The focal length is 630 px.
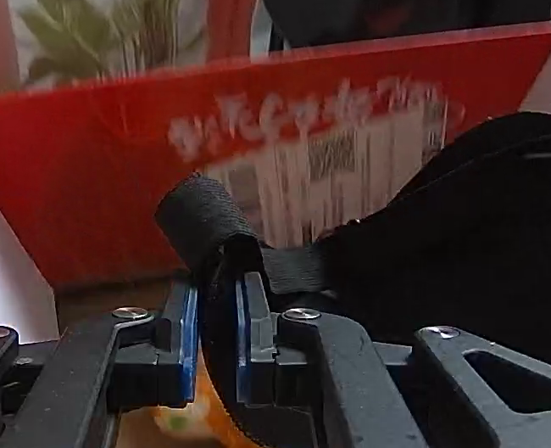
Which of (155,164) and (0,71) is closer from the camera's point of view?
(155,164)

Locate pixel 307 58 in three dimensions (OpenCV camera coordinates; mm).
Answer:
(14, -70, 263)

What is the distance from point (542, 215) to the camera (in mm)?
191

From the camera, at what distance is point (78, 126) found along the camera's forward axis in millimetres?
248

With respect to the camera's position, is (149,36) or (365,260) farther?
(149,36)

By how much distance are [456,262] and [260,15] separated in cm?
114.3

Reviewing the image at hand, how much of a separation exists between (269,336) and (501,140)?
0.443 feet

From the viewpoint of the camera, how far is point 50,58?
26.12 inches

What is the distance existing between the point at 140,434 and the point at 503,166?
0.605 feet

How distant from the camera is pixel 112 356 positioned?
0.312 ft

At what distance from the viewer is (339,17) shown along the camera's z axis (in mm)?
1091

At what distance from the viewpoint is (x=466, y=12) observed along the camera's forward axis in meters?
0.95

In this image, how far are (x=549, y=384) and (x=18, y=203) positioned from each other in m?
0.24

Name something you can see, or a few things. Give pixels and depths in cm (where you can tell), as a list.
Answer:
- orange soft toy (198, 417)
- open red cardboard box (89, 173): 26.4 cm
- black padded eye mask (487, 259): 19.6 cm

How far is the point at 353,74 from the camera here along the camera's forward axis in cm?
27.6

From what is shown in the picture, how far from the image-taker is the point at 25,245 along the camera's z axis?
0.28m

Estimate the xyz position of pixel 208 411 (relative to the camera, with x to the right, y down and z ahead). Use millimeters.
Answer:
(-27, 80, 259)

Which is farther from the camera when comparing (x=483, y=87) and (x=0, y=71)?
(x=0, y=71)
